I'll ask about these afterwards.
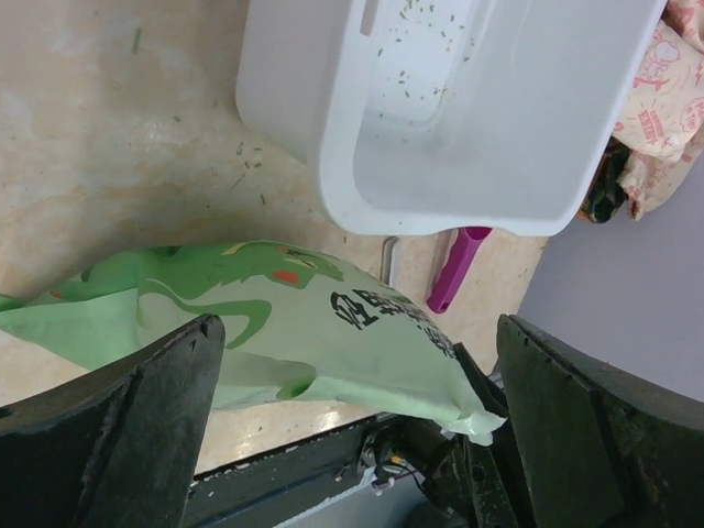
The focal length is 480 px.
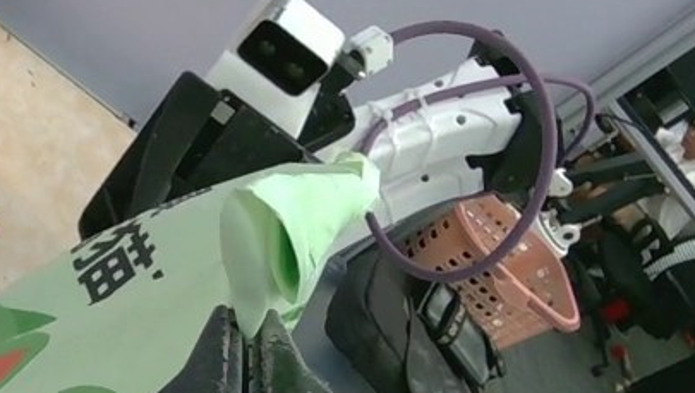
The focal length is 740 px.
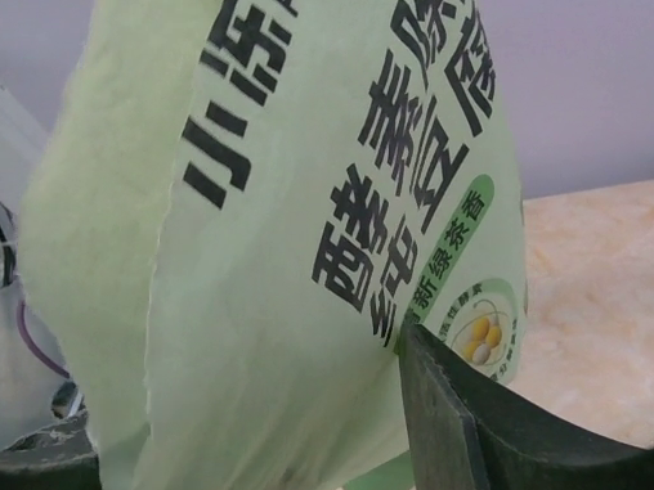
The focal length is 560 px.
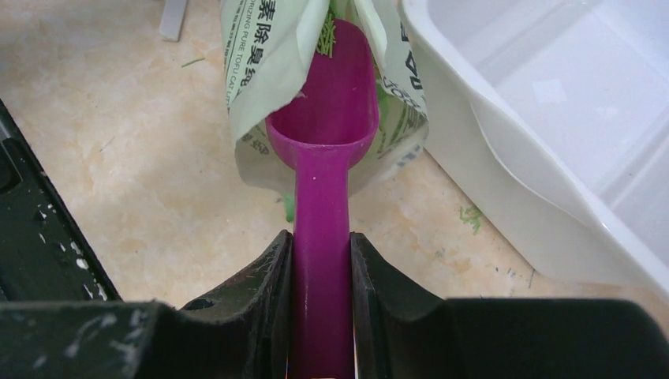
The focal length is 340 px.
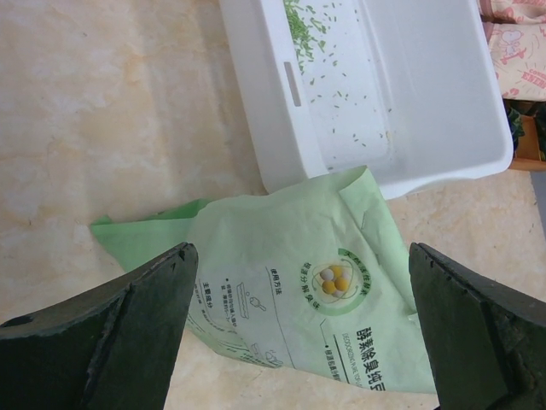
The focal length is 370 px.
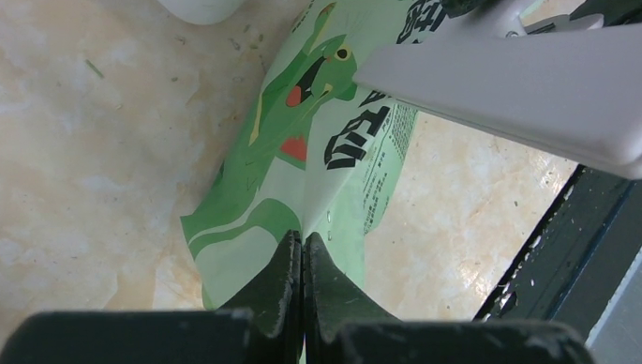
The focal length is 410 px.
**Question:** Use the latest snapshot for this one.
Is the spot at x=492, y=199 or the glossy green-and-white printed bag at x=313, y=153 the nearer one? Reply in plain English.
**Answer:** The closer one is the glossy green-and-white printed bag at x=313, y=153.

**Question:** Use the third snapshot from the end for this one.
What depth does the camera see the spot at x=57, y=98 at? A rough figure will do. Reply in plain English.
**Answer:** That's 34 centimeters.

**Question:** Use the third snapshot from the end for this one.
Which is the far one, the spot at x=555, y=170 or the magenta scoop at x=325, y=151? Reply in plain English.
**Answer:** The spot at x=555, y=170 is farther.

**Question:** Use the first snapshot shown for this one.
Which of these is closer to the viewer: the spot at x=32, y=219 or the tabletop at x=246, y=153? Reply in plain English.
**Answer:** The spot at x=32, y=219 sits closer.

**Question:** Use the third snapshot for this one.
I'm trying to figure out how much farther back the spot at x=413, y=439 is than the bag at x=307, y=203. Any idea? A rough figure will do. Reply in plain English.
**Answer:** Around 2 centimeters, I think.

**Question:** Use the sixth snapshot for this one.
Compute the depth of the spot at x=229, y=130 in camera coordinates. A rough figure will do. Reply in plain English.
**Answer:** About 29 centimeters from the camera.

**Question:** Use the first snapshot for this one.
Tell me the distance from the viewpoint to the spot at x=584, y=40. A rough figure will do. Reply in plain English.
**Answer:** 41 centimeters from the camera.

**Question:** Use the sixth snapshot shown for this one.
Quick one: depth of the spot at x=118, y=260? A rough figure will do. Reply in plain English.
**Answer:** About 26 centimeters from the camera.

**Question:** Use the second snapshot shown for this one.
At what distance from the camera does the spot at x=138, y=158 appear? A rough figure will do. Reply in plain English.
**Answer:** 38 centimeters from the camera.

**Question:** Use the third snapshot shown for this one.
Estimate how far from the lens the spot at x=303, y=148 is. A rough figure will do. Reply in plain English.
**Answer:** I'd estimate 10 centimeters.

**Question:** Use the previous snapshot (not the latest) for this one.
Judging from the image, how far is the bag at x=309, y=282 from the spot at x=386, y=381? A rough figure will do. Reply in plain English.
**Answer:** Roughly 10 centimeters in a straight line.

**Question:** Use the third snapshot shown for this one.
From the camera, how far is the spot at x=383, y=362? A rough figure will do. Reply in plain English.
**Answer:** I'd estimate 13 centimeters.

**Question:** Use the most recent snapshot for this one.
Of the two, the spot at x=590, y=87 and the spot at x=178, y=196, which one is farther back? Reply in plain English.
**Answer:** Looks like the spot at x=178, y=196.

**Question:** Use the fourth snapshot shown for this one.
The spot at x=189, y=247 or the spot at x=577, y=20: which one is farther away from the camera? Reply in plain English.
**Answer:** That's the spot at x=577, y=20.

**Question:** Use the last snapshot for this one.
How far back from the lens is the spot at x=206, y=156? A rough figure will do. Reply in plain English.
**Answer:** Roughly 28 centimeters from the viewpoint.

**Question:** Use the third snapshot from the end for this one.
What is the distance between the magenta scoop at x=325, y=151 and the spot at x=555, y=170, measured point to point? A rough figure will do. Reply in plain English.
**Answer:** The distance is about 17 centimeters.

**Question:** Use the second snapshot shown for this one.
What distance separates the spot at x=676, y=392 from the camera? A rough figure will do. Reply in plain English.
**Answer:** The camera is 442 centimeters from the spot at x=676, y=392.

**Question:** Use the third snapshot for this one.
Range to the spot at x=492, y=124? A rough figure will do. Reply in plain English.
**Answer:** About 16 centimeters from the camera.

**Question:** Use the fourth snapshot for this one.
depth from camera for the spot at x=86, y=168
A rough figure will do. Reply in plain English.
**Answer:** Approximately 33 centimeters.

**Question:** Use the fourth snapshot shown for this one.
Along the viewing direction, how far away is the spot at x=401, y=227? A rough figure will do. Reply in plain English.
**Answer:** 35 centimeters or so.

